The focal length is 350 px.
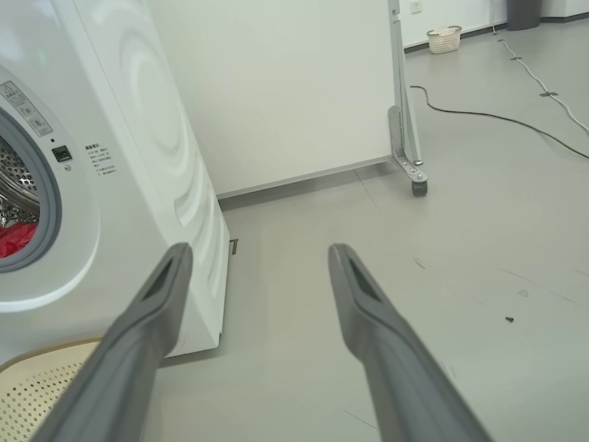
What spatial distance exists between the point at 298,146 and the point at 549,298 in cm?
74.7

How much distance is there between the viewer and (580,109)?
4.700ft

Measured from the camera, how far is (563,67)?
1.89 meters

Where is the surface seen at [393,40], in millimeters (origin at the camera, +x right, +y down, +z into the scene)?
(265, -495, 1046)

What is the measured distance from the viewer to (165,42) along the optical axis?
94.2cm

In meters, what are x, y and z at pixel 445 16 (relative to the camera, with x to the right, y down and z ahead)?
(1.090, -1.500, 2.851)

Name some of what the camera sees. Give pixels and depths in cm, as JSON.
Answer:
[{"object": "white washing machine", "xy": [133, 109], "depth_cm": 54.3}, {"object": "dark bin", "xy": [523, 5], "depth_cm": 267.6}, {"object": "cream basket", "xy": [26, 408], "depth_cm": 58.7}]

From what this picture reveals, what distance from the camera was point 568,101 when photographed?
59.20 inches

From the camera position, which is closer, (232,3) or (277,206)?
(232,3)

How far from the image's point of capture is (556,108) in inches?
58.13

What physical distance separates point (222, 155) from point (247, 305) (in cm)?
51.5

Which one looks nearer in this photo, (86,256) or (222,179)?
(86,256)

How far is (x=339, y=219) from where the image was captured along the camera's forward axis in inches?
43.45

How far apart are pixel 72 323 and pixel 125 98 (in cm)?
42.6

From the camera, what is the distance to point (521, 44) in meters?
2.45

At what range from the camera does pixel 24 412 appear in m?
0.58

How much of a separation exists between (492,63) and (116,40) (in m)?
2.27

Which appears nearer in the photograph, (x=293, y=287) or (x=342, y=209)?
(x=293, y=287)
